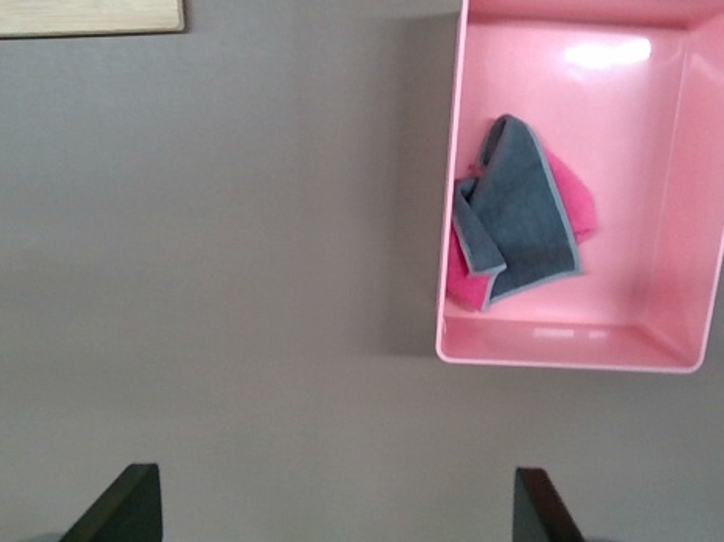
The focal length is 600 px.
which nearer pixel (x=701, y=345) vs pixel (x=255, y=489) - Pixel (x=701, y=345)
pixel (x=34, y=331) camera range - 25 inches
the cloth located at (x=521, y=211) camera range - 23 inches
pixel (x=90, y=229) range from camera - 24 inches
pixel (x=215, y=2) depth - 22 inches
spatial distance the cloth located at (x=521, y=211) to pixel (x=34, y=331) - 20 inches
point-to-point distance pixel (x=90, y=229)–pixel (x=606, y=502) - 25 inches
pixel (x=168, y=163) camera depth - 23 inches
